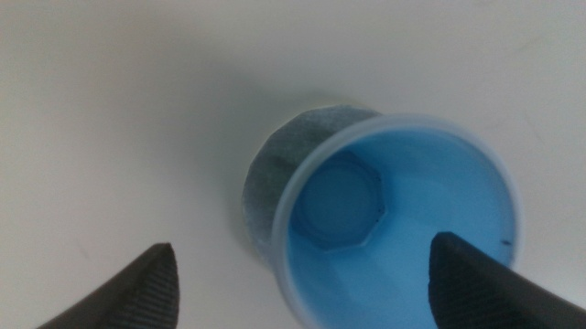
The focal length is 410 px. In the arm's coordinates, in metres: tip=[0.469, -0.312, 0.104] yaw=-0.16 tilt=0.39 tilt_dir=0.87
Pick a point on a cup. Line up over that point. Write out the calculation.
Cup: pixel (367, 179)
Going straight down, the gripper lands at: (273, 232)
Gap right in the image ≈ 0.046 m
Gap up in the image ≈ 0.021 m
Image right, in the arm's axes = (cos(yaw), sin(yaw)) = (cos(-0.16), sin(-0.16)) = (0.987, -0.159)
Image up, in the arm's axes = (-sin(yaw), cos(yaw)) = (0.159, 0.987)
Move = gap right * image right + gap up * image up = 0.046 * (0.987, -0.159) + 0.021 * (0.159, 0.987) = (0.049, 0.013) m
New position = tip + move = (0.469, -0.312) + (0.049, 0.013) = (0.518, -0.299) m
Distance to move = sqrt(0.049^2 + 0.013^2) = 0.051 m
Lined up before the move (within 0.02 m)? 0.051 >= 0.02, so no
